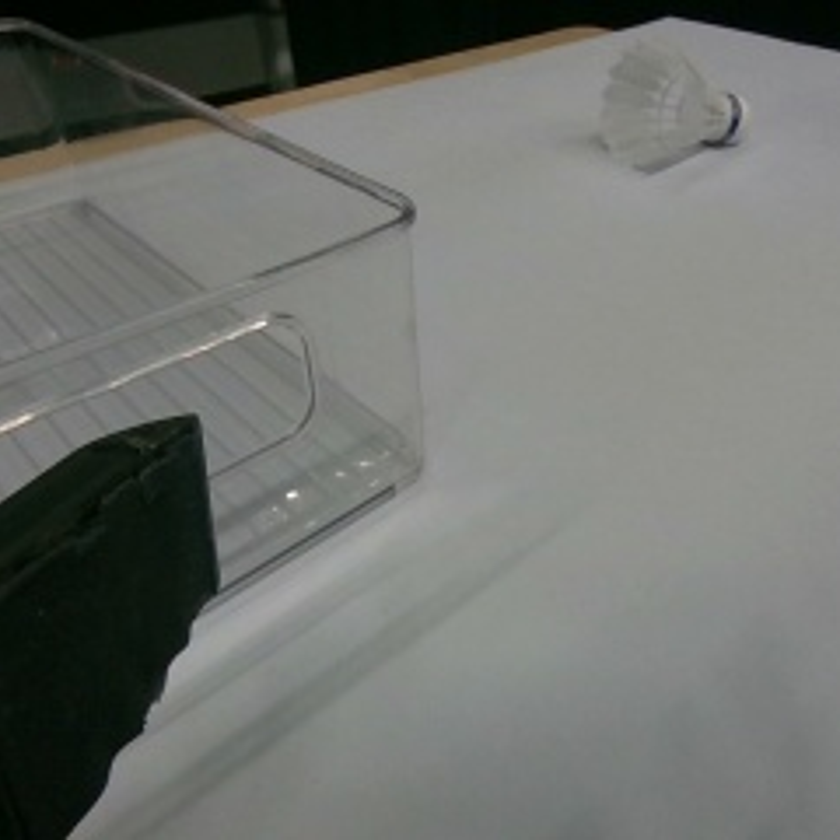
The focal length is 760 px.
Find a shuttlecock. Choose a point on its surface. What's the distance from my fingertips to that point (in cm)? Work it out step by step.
Where the fingertips would meet: pixel (579, 471), depth ≈ 11.4 cm
Shuttlecock: pixel (666, 113), depth ≈ 39.2 cm
Forward = object depth − fingertip depth = 39.2 − 11.4 = 27.8 cm
Right of the fingertips ≈ 6.9 cm
Down from the fingertips ≈ -16.6 cm
Total distance = √(forward² + right² + down²) = √(27.8² + 6.9² + (-16.6)²) = 33.1 cm
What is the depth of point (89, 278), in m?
0.297
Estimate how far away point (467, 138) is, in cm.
42.7
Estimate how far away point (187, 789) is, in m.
0.146
